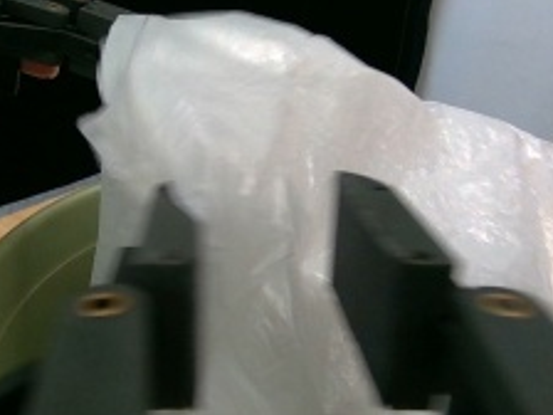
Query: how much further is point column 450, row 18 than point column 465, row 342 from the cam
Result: 177.5 centimetres
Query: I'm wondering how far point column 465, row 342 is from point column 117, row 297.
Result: 4.4 centimetres
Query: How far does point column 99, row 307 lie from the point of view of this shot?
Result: 6.7 centimetres
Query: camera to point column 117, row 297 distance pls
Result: 6.8 centimetres
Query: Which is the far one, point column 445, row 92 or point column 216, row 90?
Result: point column 445, row 92
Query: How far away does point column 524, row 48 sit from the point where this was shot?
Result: 172.1 centimetres
